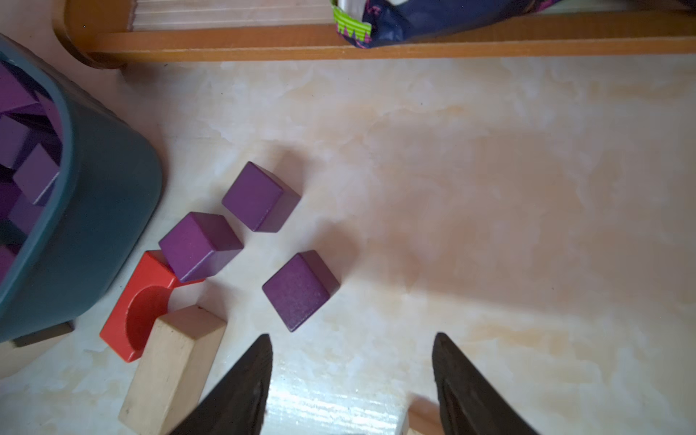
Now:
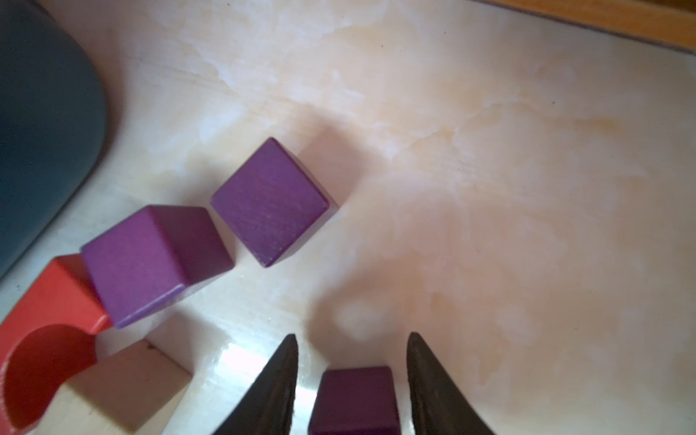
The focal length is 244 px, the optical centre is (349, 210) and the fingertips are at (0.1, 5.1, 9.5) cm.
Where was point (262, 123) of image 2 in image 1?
[249, 157]
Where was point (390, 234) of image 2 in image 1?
[334, 207]
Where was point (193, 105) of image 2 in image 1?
[208, 156]
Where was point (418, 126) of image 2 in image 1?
[342, 137]
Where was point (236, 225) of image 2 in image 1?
[236, 212]
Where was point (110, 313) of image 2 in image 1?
[177, 275]
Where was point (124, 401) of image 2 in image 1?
[188, 326]
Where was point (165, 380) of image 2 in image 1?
[209, 321]
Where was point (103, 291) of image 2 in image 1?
[172, 263]
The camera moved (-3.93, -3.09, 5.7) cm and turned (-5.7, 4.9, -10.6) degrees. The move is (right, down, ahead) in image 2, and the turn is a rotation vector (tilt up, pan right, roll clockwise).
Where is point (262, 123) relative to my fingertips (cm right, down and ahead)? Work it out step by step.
Match in image 1: (249, 157)
Lens distortion: small
Without the rotation = (249, 157) rotated by (5.7, -4.9, 10.6) degrees = (235, 107)
Parallax in x = 235 - 262 = -27 px
Pixels from centre = 235 - 349 = -114 px
Depth = (focal length * move right - pixels from centre * move ahead) / parallax = (244 * (-3.93) - (-114) * 5.7) / (-27) = (-958.92 - (-649.8)) / (-27) = -309.12 / (-27) = 11.4 cm
Right of the camera ≈ -4.1 cm
Down from the camera ≈ -3.8 cm
From the fingertips = (right, down, depth) - fingertips = (-4.1, -3.8, 11.4) - (0.1, 5.1, 9.5) = (-4.2, -8.9, 1.9) cm
Between the fingers? no
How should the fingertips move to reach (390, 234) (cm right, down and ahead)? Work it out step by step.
Match in image 1: (334, 207)
Lens distortion: small
Without the rotation = (334, 207) rotated by (5.7, -4.9, 10.6) degrees = (316, 178)
Parallax in x = 316 - 390 = -74 px
Pixels from centre = 316 - 349 = -33 px
Depth = (focal length * move right - pixels from centre * move ahead) / parallax = (244 * (-3.93) - (-33) * 5.7) / (-74) = (-958.92 - (-188.1)) / (-74) = -770.82 / (-74) = 10.4 cm
Right of the camera = (x - centre x) * depth / focal length = (390 - 349) * 10.4 / 244 = 1.7 cm
Down from the camera = (y - centre y) * depth / focal length = (234 - 210) * 10.4 / 244 = 1.0 cm
From the fingertips = (right, down, depth) - fingertips = (1.7, 1.0, 10.4) - (0.1, 5.1, 9.5) = (1.6, -4.1, 0.9) cm
Between the fingers? no
